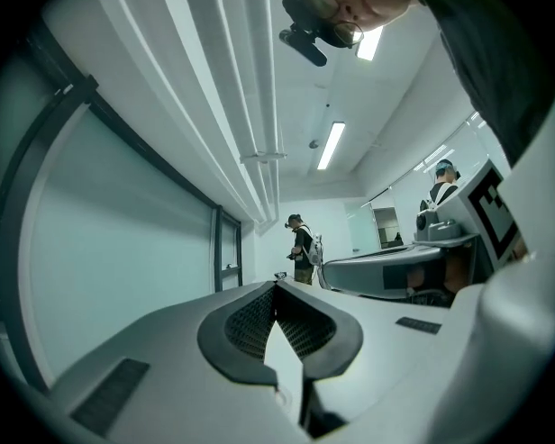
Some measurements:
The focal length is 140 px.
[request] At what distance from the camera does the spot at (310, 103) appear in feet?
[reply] approx. 5.6 ft
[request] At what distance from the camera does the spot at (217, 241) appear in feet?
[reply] approx. 4.9 ft
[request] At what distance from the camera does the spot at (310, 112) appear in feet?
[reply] approx. 6.2 ft
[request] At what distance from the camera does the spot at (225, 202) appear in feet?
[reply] approx. 5.1 ft
